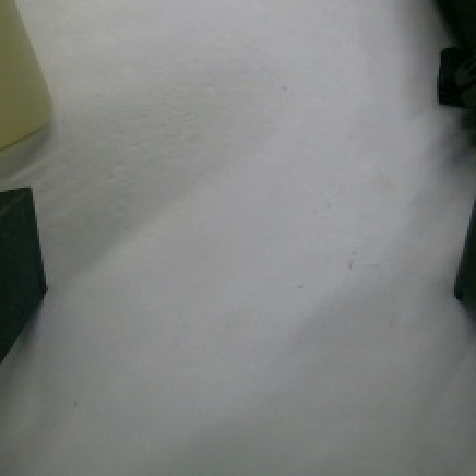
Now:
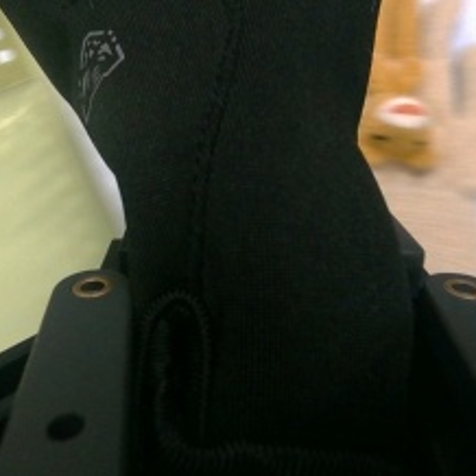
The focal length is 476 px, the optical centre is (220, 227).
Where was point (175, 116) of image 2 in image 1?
moved
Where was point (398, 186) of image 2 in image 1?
out of view
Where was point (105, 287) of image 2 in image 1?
on the gripper
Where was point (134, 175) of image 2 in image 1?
moved
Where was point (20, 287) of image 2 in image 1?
out of view
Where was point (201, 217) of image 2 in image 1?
moved
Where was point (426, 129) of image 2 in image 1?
out of view
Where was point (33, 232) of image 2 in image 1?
out of view
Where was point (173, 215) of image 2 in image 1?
moved
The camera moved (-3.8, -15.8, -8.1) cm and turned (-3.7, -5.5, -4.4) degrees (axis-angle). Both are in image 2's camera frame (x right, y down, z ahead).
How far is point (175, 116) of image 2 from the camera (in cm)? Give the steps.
In image 1: it moved, so can't triangulate
Estimated depth: about 8.1 cm
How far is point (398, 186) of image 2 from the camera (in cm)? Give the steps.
In image 1: out of view, so can't triangulate
Estimated depth: about 23.2 cm
